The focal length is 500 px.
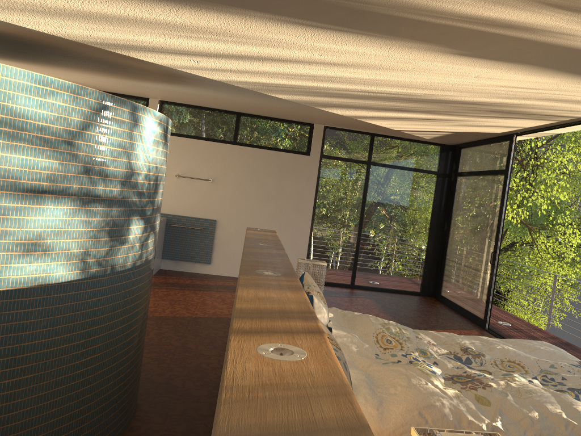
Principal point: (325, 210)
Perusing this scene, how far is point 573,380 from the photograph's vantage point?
2.79 meters

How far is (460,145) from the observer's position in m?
7.84

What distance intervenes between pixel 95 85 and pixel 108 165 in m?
4.10

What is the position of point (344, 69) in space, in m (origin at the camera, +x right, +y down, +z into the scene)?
(0.10, -0.70, 2.50)

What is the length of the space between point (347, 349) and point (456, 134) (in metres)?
4.23

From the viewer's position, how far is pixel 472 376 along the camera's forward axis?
2535mm

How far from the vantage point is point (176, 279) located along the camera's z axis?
6855mm

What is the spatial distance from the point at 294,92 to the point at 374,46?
3.60ft

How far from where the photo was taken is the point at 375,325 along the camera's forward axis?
2948 mm

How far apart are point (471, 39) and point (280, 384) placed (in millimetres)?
1540

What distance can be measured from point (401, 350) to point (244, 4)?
1.95 metres

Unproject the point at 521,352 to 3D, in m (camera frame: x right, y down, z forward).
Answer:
(1.24, 0.90, 3.18)

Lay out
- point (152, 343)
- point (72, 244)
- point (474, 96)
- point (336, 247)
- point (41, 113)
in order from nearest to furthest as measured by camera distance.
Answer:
1. point (41, 113)
2. point (72, 244)
3. point (474, 96)
4. point (152, 343)
5. point (336, 247)

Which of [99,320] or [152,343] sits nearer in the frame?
[99,320]

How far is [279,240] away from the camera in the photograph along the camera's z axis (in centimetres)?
438

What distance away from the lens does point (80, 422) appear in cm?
228

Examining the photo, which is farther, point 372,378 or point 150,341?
point 150,341

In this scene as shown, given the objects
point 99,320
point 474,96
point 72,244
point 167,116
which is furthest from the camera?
point 167,116

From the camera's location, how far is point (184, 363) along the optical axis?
384cm

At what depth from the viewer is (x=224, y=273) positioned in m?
7.59

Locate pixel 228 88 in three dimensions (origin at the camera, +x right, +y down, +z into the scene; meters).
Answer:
(-0.60, -0.76, 3.13)

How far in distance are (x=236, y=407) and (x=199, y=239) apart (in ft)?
22.0

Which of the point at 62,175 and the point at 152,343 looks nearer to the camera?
the point at 62,175
